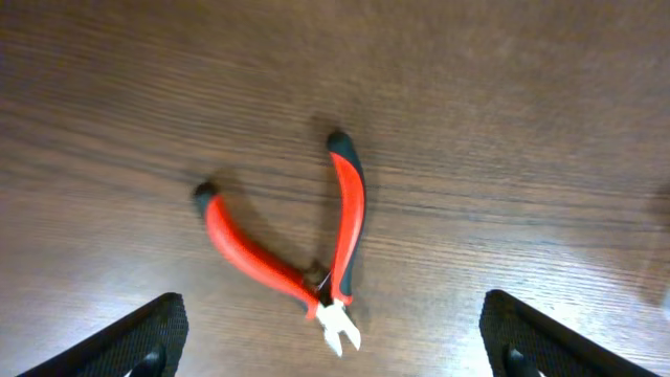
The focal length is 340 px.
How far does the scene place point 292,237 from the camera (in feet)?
0.56

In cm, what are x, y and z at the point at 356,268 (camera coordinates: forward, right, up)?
(17.5, 1.1, -4.1)

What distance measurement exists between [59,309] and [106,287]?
2.8 centimetres

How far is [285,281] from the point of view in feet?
0.53

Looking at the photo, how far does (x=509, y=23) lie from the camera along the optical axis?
0.16 meters

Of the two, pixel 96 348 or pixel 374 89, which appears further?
pixel 374 89

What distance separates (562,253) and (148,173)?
8.44 inches

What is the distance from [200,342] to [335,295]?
0.08 metres

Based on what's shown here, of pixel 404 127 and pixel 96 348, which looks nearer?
pixel 96 348

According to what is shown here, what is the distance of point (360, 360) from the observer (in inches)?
7.26

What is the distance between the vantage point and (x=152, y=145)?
0.16 meters

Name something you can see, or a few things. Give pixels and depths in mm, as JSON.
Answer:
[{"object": "pliers", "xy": [352, 218], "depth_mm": 157}]

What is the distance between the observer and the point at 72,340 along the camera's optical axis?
177mm

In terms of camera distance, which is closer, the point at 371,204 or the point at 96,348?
the point at 96,348

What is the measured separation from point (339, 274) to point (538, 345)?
4.01 inches

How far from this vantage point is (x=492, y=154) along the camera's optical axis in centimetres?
16.7

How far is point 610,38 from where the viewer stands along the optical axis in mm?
159

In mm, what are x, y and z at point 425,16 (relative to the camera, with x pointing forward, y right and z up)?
(155, 41, 79)
